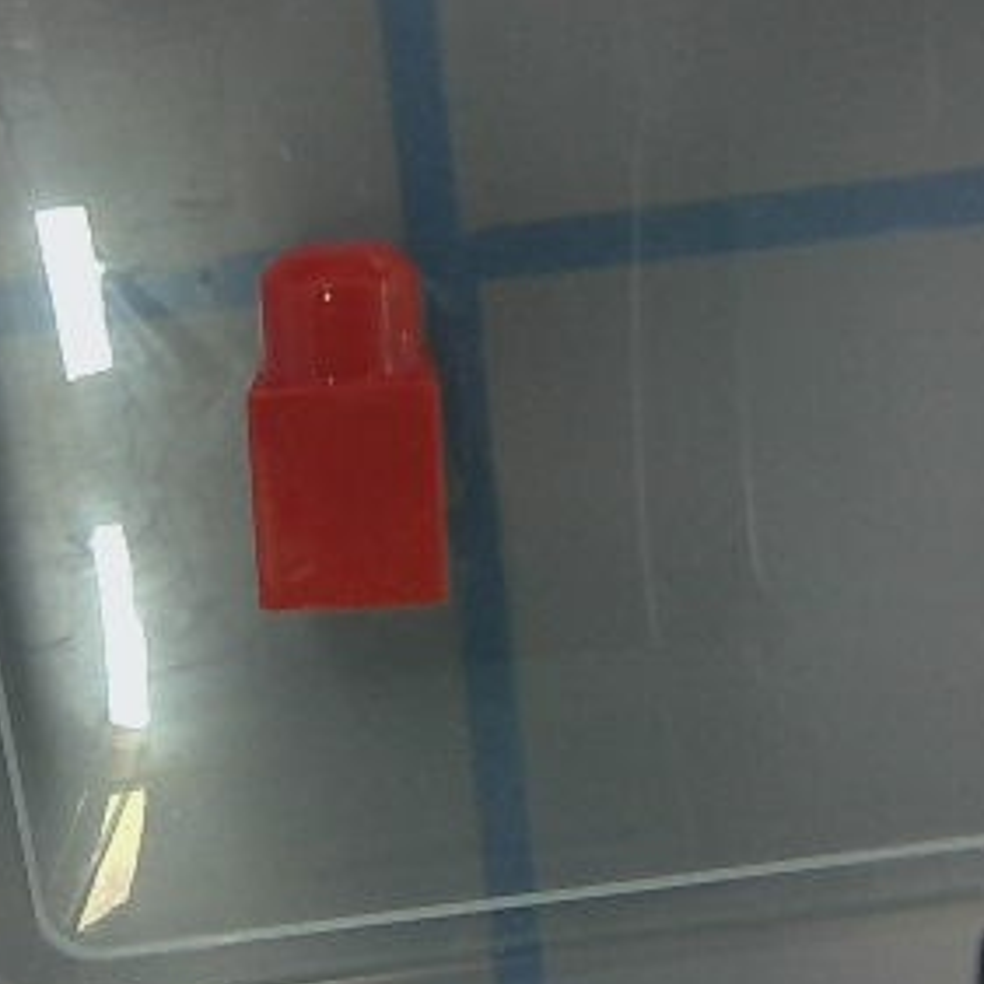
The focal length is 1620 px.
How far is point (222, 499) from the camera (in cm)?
30.2
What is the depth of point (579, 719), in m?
0.311
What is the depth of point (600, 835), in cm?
31.6
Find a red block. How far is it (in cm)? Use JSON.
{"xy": [348, 428], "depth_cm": 25.9}
